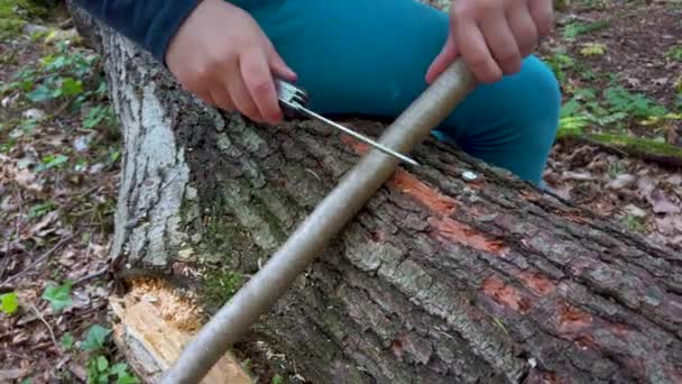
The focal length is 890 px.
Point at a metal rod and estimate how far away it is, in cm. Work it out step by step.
Location: (358, 136)
Endpoints: (298, 107), (418, 164)
Size in the image = √((418 − 298)² + (164 − 107)²) = 133 px
Physical size ≈ 9.0 cm
Distance from the camera = focal length × physical size ÷ size in the image = 890 × 9.0 ÷ 133 = 60.2 cm
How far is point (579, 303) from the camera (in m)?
0.555
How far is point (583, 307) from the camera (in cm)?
55.3
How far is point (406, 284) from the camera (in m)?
0.604
